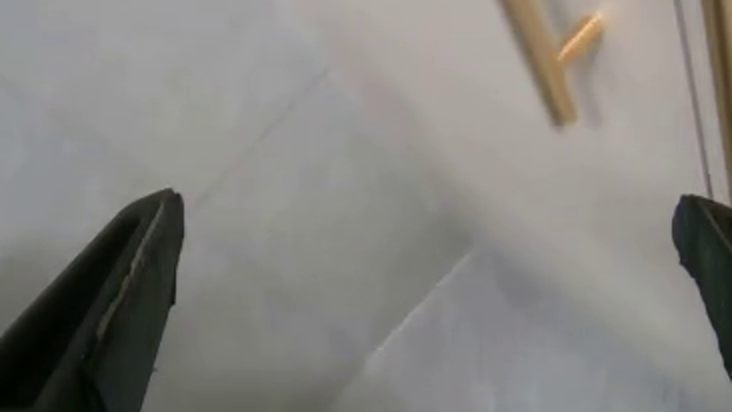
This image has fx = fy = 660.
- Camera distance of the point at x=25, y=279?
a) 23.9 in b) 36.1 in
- a)
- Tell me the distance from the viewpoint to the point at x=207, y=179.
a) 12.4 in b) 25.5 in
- b)
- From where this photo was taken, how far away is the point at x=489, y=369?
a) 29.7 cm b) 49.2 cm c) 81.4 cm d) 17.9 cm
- c)
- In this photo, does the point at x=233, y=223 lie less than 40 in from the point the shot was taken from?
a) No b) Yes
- b)
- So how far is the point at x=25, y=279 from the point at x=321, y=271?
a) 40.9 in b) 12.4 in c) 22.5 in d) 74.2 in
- b)
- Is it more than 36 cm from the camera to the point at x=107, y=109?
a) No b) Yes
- b)
